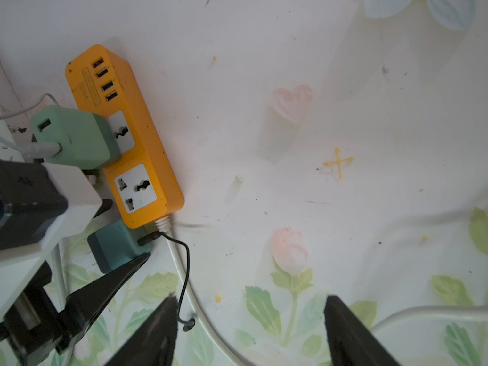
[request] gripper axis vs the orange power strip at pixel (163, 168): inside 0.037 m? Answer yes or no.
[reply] No.
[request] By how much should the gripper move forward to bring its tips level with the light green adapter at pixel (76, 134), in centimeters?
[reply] 9.7
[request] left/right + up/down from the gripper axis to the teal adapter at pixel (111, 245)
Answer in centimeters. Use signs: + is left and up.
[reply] 13.8, -5.7
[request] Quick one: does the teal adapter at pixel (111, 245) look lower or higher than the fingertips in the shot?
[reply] Higher.
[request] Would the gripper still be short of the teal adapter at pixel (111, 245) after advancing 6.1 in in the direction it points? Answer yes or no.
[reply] No.
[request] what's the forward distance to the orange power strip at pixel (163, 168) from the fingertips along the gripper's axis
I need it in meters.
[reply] 0.130
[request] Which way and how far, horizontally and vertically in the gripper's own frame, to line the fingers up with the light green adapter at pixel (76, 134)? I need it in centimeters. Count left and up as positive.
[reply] 13.3, 4.6
